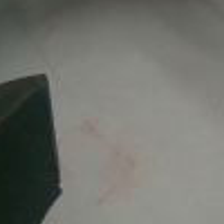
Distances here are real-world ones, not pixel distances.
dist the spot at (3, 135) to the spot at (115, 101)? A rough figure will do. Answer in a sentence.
From the spot at (3, 135) to the spot at (115, 101) it is 7 in.
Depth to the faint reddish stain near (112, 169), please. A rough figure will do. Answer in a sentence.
From where the picture was taken, the faint reddish stain near (112, 169) is about 10 in away.
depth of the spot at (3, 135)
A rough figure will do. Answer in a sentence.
The estimated depth of the spot at (3, 135) from the camera is 3 in.
